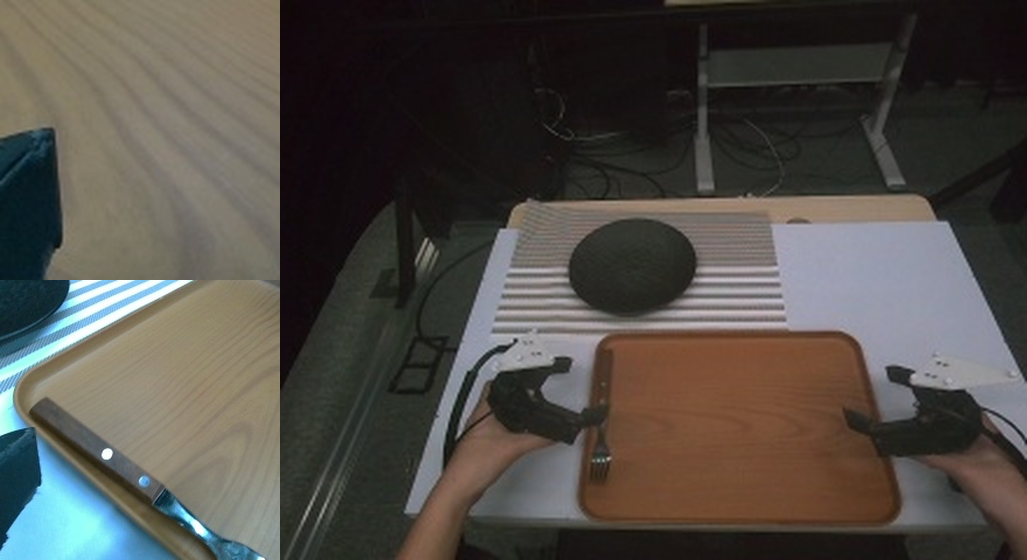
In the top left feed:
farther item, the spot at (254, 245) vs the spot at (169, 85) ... the spot at (169, 85)
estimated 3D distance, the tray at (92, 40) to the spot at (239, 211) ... 3.6 in
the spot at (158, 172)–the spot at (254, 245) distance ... 1.5 in
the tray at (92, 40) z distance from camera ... 8.1 in
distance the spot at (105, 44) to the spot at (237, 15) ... 2.0 in
